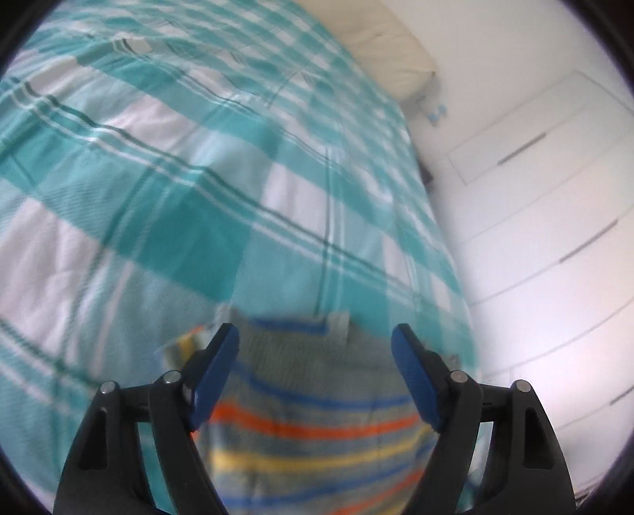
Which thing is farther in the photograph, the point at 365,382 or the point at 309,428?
the point at 365,382

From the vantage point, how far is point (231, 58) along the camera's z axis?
14.27 inches

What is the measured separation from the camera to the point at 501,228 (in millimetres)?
1090

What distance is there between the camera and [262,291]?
0.594 feet

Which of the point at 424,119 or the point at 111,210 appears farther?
the point at 424,119

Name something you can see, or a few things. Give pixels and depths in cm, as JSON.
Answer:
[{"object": "garment", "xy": [317, 396], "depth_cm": 16.2}]

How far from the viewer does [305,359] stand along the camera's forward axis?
17.1 centimetres

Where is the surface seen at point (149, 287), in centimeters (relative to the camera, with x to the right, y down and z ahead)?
(-9.8, 1.5, 12.3)

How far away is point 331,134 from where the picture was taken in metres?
0.438

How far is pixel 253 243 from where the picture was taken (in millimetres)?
192

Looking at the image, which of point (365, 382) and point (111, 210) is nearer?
point (111, 210)

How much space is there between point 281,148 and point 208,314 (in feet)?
0.722

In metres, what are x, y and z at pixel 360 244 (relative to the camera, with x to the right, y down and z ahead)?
(0.056, -0.021, 0.286)

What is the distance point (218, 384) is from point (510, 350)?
1.295 meters

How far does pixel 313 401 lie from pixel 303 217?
6.61 inches

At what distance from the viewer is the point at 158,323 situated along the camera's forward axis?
4.65 inches

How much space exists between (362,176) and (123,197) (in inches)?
14.74

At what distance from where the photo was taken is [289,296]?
194mm
